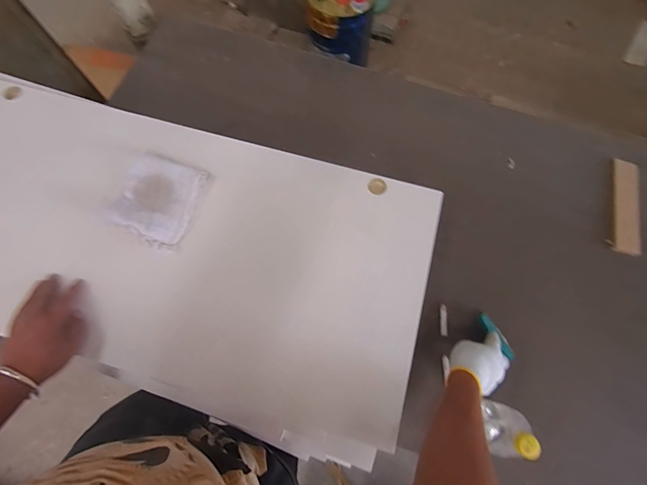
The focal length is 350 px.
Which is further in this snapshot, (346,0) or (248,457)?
(346,0)

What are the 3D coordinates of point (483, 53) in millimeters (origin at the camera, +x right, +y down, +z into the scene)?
(777, -915, 1668)

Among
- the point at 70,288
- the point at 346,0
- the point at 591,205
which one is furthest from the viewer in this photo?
the point at 346,0

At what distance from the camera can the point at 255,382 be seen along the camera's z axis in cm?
60.8

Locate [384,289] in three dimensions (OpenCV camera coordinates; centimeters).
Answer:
(10.6, 8.1, 60.1)

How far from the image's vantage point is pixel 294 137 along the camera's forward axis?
3.248 ft

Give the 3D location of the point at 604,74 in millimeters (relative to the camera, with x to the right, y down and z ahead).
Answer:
(1284, -766, 1568)

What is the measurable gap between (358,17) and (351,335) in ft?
3.79

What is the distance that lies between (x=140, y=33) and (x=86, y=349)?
0.97 m

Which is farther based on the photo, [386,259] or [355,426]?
[386,259]

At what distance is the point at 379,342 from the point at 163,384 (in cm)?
37.0

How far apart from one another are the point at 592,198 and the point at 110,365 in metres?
1.05

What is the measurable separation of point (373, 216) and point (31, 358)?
1.807ft

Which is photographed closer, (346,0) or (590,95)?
(346,0)

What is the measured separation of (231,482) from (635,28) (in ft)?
8.01

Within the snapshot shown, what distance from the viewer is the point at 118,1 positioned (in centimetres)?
95.2

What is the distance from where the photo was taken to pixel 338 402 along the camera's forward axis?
0.56m

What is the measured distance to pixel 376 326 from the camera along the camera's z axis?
1.919ft

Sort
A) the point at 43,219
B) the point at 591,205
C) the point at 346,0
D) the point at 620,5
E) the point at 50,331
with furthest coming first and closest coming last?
the point at 620,5
the point at 346,0
the point at 43,219
the point at 591,205
the point at 50,331

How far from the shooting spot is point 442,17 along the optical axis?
1686 millimetres

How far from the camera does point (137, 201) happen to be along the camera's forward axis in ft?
1.96

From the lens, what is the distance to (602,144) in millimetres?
830

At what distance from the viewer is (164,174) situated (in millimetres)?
612
